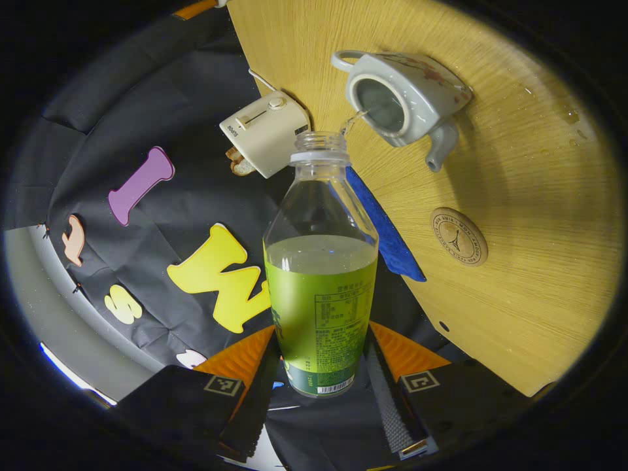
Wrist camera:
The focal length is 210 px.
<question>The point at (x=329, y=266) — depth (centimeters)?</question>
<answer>It's 8.2 centimeters away.</answer>
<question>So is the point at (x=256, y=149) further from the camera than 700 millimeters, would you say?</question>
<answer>No.</answer>
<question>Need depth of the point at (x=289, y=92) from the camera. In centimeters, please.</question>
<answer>36.7 centimeters from the camera.</answer>
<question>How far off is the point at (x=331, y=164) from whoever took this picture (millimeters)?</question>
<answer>The point at (x=331, y=164) sits about 93 millimeters away.</answer>
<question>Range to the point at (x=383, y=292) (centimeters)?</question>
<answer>Looks like 61.2 centimeters.</answer>
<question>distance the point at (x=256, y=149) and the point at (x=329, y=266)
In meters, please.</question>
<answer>Roughly 0.333 meters.</answer>
